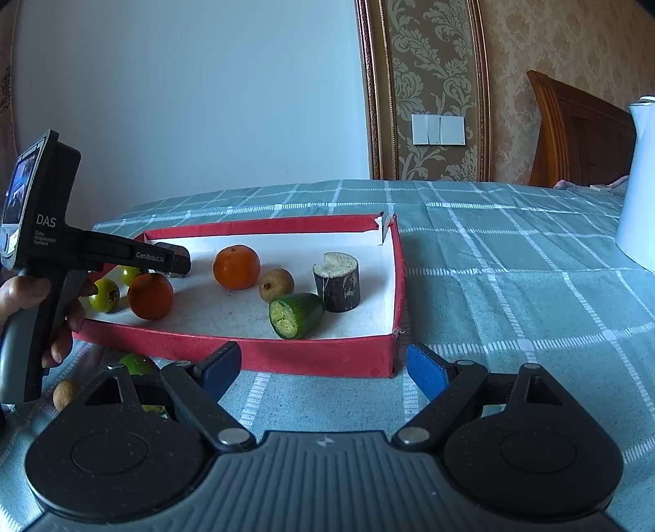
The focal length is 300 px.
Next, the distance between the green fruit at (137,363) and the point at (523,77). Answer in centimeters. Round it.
126 cm
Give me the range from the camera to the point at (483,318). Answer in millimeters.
211 mm
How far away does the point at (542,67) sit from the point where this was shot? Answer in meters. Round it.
0.73 m
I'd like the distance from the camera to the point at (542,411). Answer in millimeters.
54 mm
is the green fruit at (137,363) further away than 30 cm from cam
nope
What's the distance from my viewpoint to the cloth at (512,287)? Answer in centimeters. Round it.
24 cm
